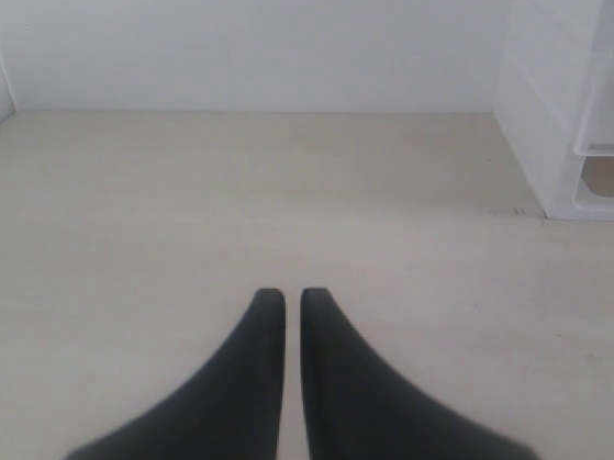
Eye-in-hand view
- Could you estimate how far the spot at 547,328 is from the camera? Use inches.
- roughly 13.3in
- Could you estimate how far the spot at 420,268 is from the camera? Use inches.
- roughly 15.2in
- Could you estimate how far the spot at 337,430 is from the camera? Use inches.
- roughly 2.5in
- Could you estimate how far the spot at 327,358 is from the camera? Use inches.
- roughly 3.4in
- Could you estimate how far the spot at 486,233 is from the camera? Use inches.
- roughly 16.5in
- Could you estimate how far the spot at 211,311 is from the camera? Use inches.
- roughly 13.9in
